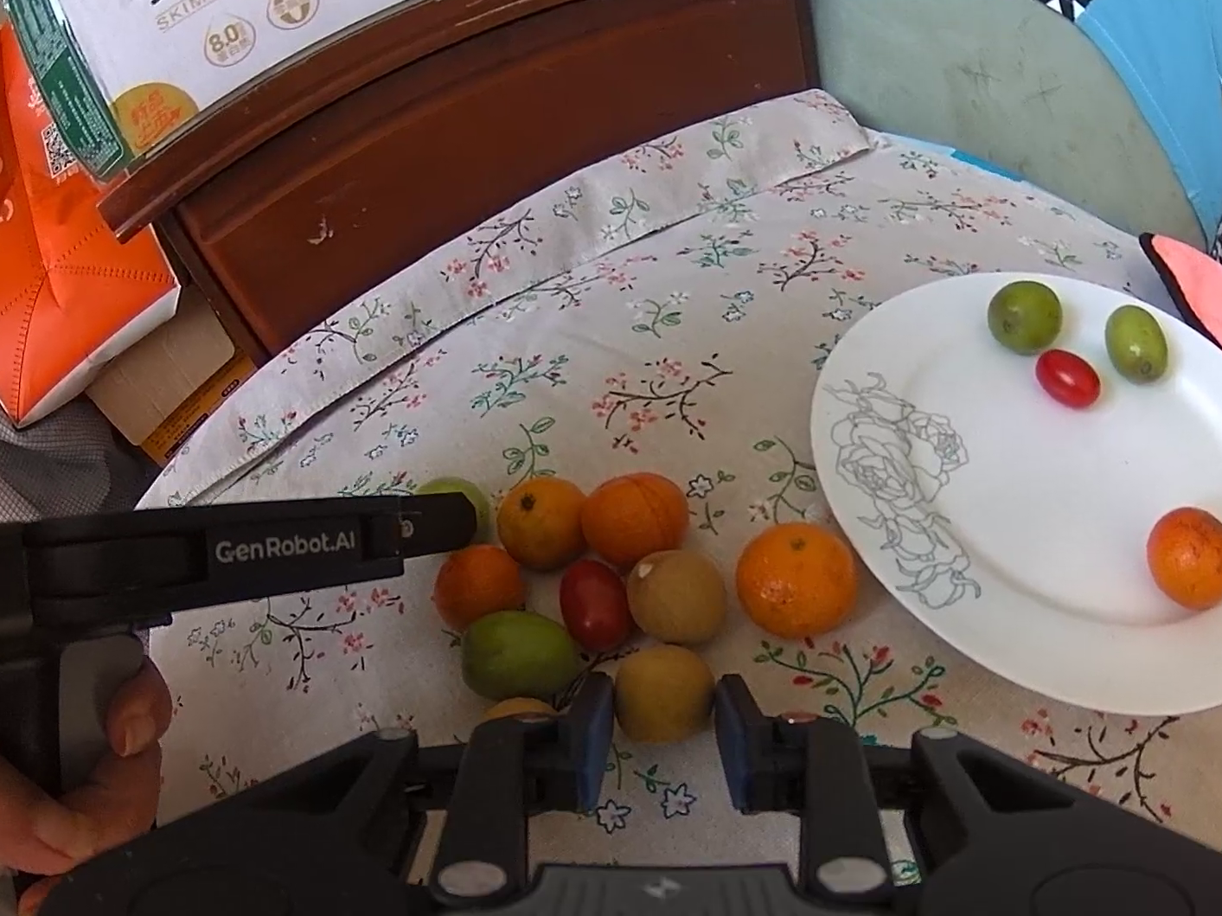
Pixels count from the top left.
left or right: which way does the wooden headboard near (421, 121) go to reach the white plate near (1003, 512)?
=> Right
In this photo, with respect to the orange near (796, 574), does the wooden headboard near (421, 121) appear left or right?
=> Left
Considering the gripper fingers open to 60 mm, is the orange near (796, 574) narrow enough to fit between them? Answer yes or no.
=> Yes
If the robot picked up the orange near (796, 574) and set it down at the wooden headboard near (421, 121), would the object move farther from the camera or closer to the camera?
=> Farther
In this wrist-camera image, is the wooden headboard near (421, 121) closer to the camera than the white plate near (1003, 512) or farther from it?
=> Farther
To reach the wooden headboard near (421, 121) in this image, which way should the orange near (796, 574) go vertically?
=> Up
